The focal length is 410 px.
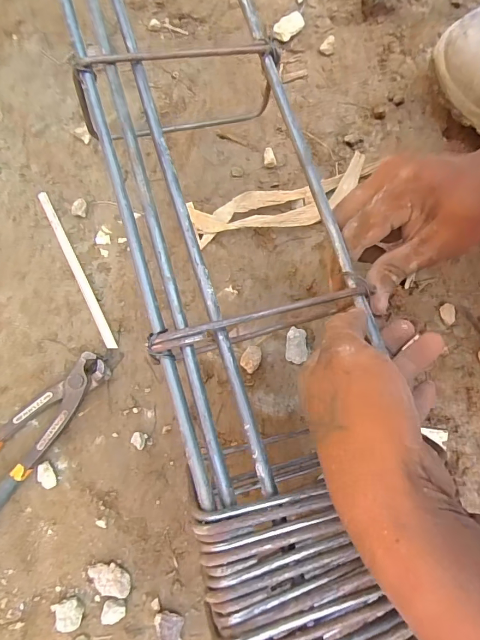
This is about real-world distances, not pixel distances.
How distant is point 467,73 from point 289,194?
184 millimetres

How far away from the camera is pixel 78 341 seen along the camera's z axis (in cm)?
37.9

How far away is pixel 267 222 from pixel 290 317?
9.3 cm

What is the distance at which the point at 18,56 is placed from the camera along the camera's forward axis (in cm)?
44.9

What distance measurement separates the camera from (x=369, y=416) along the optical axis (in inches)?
6.52

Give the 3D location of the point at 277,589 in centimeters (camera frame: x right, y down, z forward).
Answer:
(1.8, 12.9, 19.5)

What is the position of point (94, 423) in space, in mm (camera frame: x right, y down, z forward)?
(-126, 90, 356)

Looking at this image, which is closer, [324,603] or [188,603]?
[324,603]

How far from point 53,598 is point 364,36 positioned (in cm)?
61.5

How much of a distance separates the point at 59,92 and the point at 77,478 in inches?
15.57

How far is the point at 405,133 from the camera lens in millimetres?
418

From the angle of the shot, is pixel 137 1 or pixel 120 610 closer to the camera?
pixel 120 610

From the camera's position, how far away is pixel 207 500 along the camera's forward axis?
20.7 centimetres

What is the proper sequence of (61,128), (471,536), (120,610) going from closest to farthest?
(471,536) → (120,610) → (61,128)

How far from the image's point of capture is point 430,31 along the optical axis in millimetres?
451

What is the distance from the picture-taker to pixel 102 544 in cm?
33.5

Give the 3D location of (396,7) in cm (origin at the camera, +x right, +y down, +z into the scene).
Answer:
(17.5, -35.0, 45.8)

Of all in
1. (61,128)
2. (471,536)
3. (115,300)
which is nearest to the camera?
(471,536)

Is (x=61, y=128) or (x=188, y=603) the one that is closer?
(x=188, y=603)

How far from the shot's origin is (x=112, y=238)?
0.399 metres

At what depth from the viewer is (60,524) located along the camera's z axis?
1.110ft

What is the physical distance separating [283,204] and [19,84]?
318 millimetres

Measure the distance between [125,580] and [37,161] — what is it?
1.322ft
